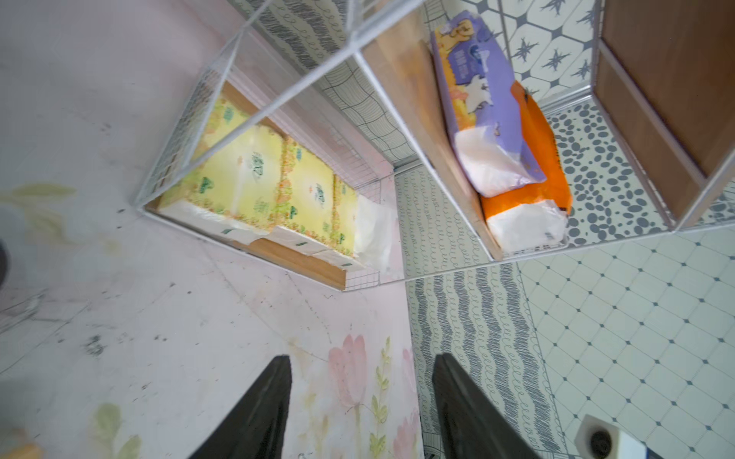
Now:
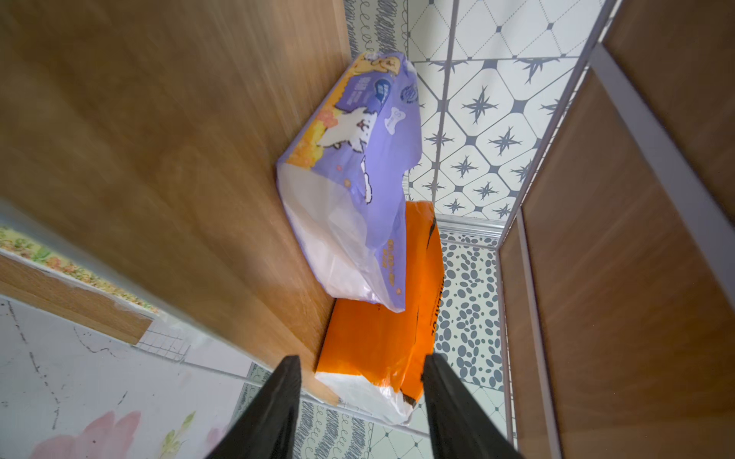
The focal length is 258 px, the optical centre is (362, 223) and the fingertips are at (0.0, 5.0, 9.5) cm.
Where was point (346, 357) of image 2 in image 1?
[505, 200]
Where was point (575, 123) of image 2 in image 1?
out of view
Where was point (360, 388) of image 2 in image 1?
[522, 217]
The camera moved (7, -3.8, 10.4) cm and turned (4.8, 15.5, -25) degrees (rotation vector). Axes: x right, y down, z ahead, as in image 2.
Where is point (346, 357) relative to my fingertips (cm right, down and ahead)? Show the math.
Match in image 1: (505, 200)
Lens distortion: small, but non-square pixels can throw off triangulation
Estimated depth ~ 16.9 cm
Right of the camera ~ -1.1 cm
Down from the camera ~ 8.2 cm
From the fingertips = (right, down, depth) - fingertips = (-1.1, 8.2, 16.9) - (0.0, 5.0, 9.5) = (-1.1, 3.2, 7.4) cm
Would the fingertips close on that exact spot? no
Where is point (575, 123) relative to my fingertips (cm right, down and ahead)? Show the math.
Match in image 1: out of view, so can't triangulate
Estimated depth ~ 17.4 cm
Right of the camera ~ 14.4 cm
Down from the camera ~ -6.3 cm
From the fingertips = (right, down, depth) - fingertips = (14.4, -6.3, 17.4) - (0.0, 5.0, 9.5) = (14.4, -11.3, 7.9) cm
Would the fingertips close on that exact spot? no
